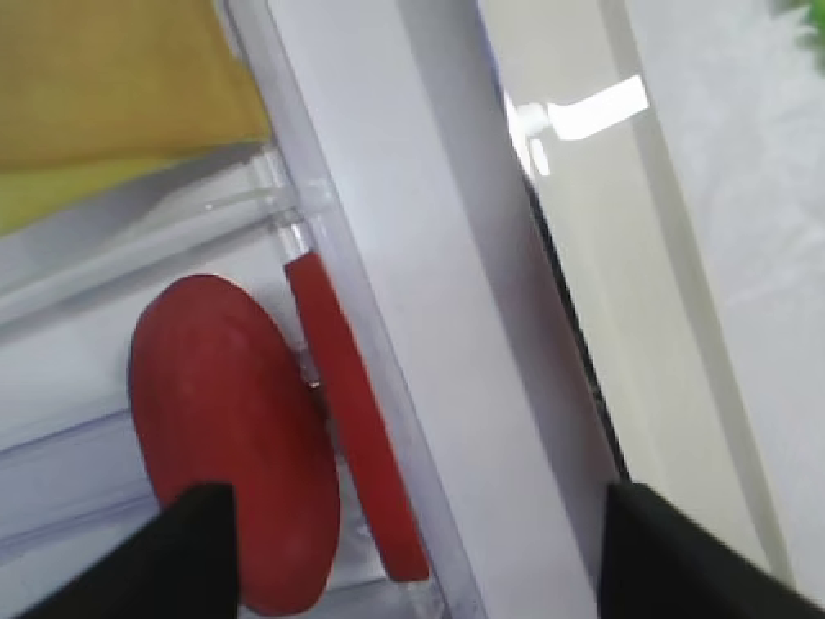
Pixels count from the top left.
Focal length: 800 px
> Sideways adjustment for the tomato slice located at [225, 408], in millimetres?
44 millimetres left
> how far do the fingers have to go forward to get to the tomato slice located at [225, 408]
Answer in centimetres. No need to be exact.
~6 centimetres
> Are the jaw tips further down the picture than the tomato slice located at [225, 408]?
yes
